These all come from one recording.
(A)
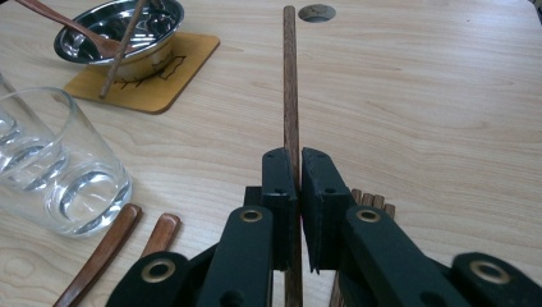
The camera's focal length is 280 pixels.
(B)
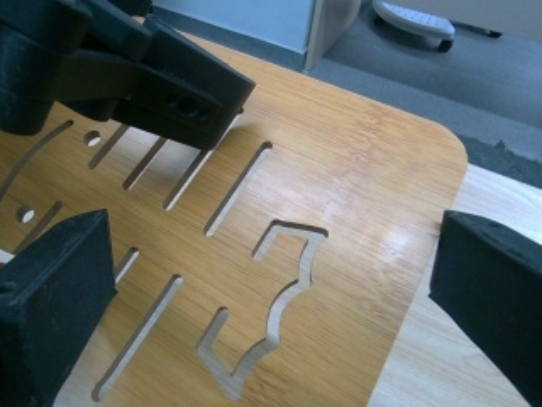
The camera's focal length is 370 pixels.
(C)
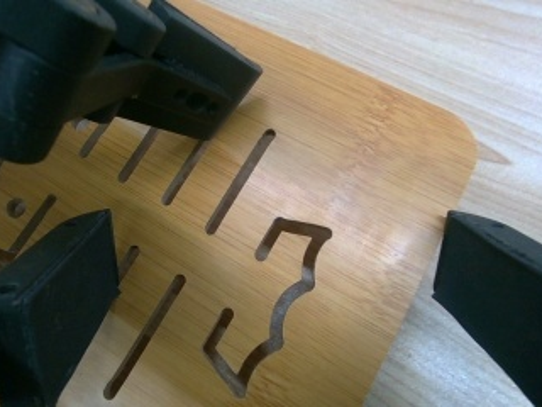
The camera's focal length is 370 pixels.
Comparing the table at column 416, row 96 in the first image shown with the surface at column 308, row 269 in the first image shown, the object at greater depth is the table at column 416, row 96 in the first image shown.
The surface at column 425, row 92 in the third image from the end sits 10 inches from the camera.
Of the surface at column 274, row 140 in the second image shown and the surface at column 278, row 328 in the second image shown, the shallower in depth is the surface at column 278, row 328 in the second image shown.
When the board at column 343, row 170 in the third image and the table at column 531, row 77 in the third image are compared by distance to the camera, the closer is the board.
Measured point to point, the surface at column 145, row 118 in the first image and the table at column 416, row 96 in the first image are 10 inches apart.
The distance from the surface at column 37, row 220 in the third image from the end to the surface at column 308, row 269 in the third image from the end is 7 inches.
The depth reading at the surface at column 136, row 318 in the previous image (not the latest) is 3 inches.
